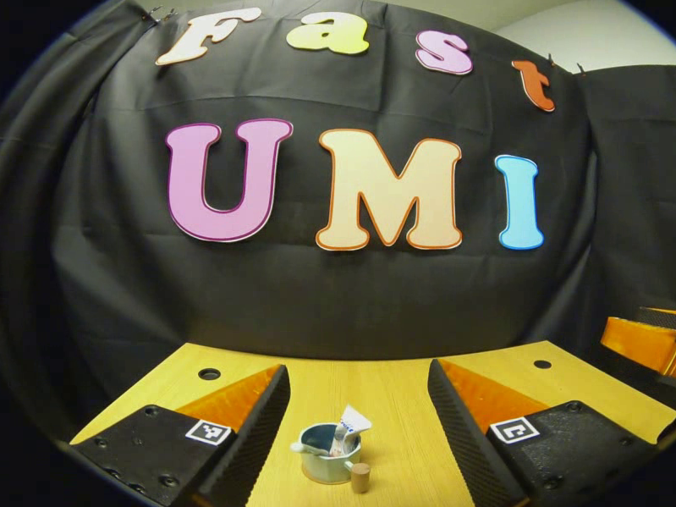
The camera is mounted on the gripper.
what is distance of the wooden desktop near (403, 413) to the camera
The depth is 0.411 m.
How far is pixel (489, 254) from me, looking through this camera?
Pixel (489, 254) sits about 0.626 m away.
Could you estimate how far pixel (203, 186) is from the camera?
It's roughly 0.552 m from the lens.
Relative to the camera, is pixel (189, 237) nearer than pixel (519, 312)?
Yes
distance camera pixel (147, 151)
Maybe 0.518 m.
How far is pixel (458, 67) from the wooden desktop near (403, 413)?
Estimated: 1.052 m.
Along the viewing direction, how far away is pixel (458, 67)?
0.593 m or so.
